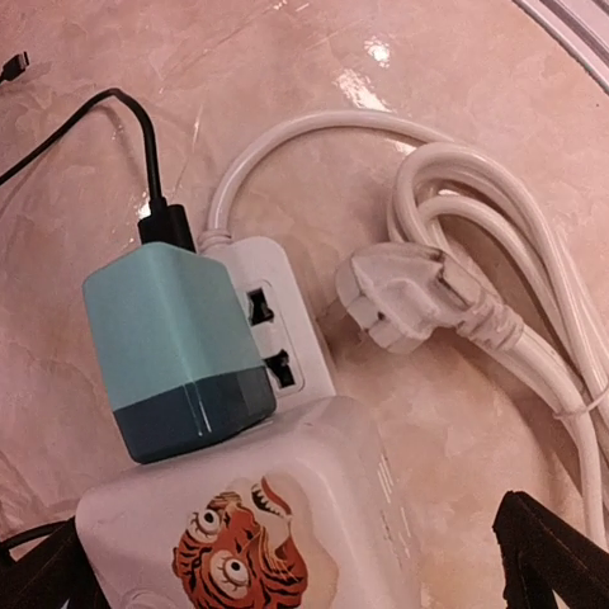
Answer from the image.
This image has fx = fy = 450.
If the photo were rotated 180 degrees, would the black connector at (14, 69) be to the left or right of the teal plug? right
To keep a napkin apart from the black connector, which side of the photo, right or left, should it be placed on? right
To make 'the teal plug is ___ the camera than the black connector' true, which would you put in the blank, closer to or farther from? closer to
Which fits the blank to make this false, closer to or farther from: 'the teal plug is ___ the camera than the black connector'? farther from
